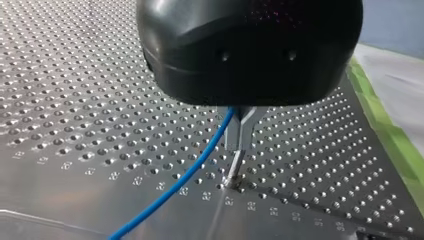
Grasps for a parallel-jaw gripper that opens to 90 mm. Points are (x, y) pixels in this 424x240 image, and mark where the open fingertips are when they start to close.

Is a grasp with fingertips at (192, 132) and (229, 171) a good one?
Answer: Yes

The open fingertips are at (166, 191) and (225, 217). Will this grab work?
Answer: No

